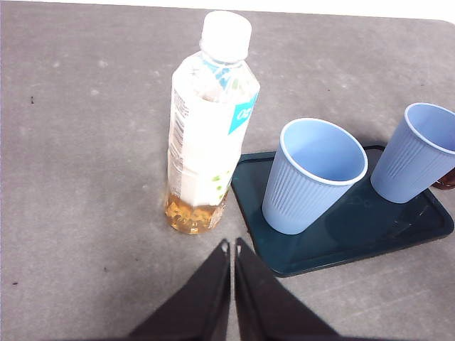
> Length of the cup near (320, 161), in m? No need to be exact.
0.12 metres
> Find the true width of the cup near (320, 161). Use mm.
74 millimetres
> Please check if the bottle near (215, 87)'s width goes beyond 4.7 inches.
No
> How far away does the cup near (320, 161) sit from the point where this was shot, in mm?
340 millimetres
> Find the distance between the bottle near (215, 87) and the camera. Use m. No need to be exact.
0.22 metres
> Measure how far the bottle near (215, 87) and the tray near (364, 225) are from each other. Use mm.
265 millimetres
